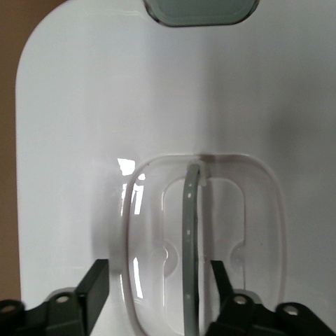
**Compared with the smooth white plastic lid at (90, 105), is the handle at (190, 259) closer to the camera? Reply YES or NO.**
YES

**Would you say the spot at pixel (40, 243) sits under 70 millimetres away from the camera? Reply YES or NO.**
NO

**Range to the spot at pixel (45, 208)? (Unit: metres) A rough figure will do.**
about 0.17 metres

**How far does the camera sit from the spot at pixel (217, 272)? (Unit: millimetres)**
about 137 millimetres

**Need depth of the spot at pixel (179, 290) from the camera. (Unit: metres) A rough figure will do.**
about 0.16 metres

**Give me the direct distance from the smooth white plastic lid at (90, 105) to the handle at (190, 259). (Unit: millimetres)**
about 106 millimetres

